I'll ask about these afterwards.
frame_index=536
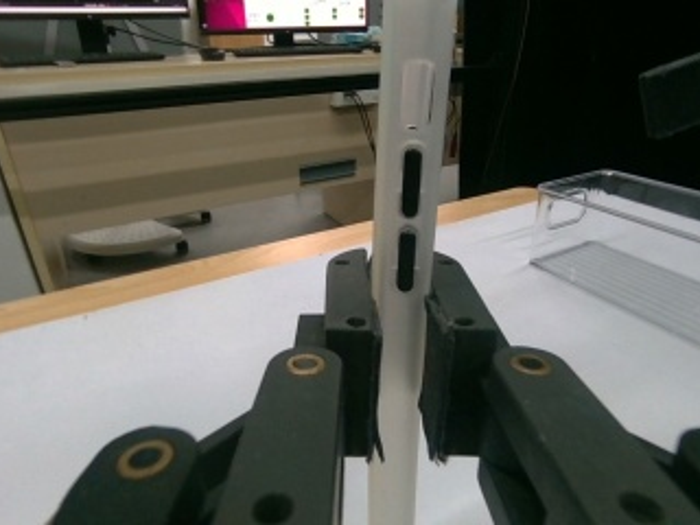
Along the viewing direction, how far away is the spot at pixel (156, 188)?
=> 4.5 feet.
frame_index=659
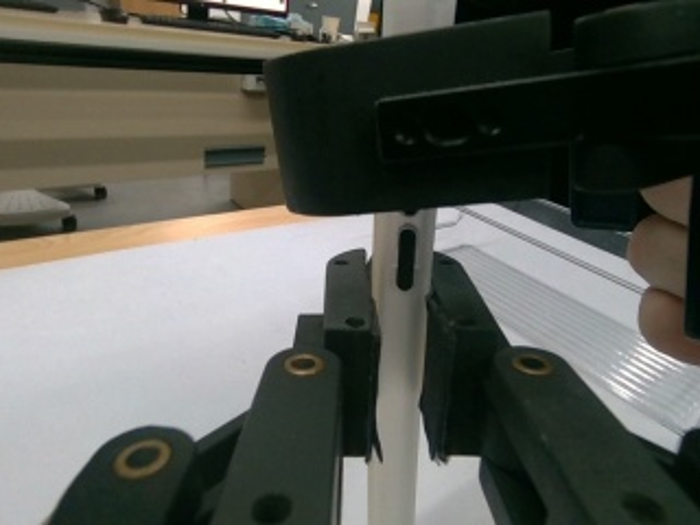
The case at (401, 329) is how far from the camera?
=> 0.3 feet.
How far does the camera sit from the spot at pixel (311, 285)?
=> 1.3 feet.
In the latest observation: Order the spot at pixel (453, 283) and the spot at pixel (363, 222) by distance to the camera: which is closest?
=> The spot at pixel (453, 283).
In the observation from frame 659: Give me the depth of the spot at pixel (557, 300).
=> 1.3 feet.
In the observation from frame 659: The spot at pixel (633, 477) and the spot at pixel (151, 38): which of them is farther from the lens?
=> The spot at pixel (151, 38).
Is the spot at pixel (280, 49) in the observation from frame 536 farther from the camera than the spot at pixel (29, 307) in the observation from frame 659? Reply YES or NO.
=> YES.
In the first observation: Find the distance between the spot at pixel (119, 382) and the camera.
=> 1.0 feet.
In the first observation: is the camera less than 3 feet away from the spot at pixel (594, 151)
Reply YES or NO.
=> NO.
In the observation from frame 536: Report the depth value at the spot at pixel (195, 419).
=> 0.9 feet.
